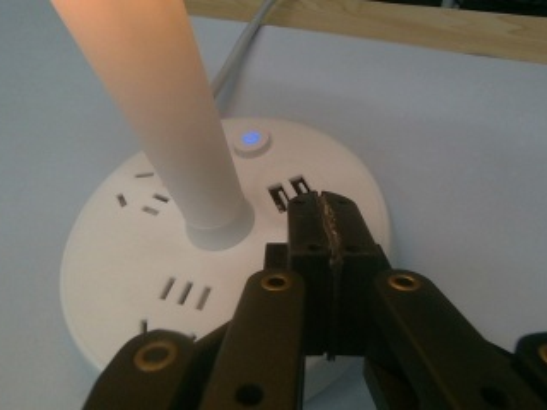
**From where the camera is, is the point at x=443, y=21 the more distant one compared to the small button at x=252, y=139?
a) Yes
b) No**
a

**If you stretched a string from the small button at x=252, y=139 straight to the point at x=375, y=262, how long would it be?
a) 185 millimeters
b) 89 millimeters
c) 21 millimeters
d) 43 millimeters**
b

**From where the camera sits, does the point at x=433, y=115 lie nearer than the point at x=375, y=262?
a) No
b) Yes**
a

